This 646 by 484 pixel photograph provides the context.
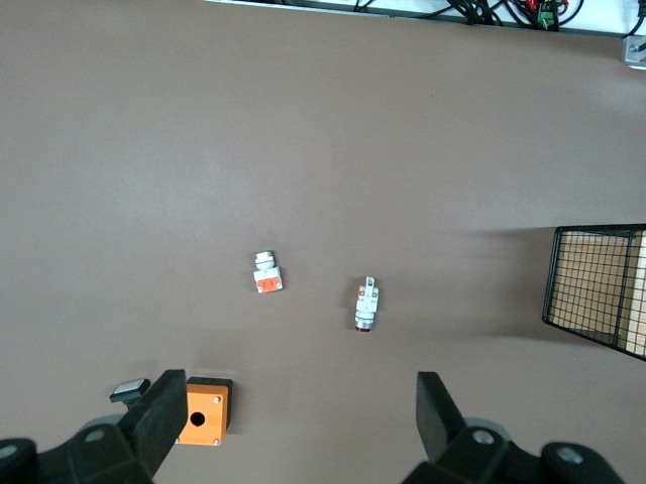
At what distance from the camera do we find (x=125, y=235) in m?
0.619

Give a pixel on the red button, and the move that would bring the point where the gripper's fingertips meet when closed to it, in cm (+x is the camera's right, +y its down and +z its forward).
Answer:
(365,306), offset (7.0, 2.8, 42.7)

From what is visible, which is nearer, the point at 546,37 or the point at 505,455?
the point at 505,455

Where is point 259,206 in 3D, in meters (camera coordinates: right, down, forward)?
(-0.105, -0.064, 0.622)

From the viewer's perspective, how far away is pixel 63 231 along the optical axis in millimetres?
617

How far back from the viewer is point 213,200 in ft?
2.035

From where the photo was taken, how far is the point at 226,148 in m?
0.617

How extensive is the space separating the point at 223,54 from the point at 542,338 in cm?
68.5

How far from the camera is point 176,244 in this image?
0.622 meters

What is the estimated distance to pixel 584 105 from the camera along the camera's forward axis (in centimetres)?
62.2

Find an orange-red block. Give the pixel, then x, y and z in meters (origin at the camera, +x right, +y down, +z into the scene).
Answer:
[267, 275], at (-0.089, 0.045, 0.599)

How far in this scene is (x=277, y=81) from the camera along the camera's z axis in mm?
614

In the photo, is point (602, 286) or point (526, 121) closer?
point (602, 286)

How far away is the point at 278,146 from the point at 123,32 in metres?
0.300

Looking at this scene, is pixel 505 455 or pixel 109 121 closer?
pixel 505 455

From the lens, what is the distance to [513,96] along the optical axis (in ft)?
2.034

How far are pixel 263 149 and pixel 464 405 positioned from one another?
0.527 metres

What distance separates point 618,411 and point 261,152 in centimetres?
71.8

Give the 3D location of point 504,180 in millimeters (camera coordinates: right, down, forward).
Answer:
(285, -105, 625)
